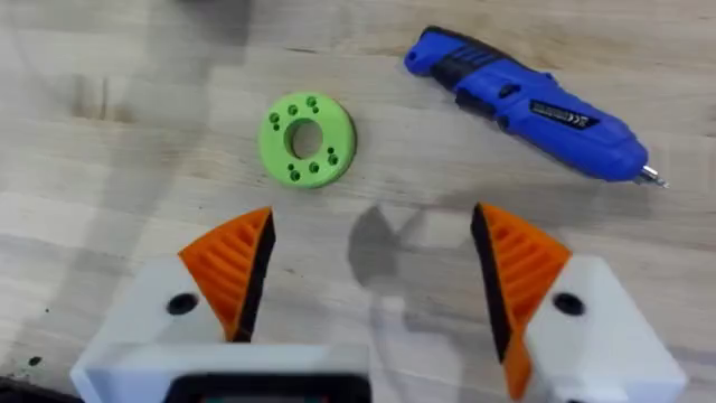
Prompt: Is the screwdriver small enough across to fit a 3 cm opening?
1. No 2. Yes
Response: 1

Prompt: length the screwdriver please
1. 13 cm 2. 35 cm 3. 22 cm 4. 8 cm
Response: 3

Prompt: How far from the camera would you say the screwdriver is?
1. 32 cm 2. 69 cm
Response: 1

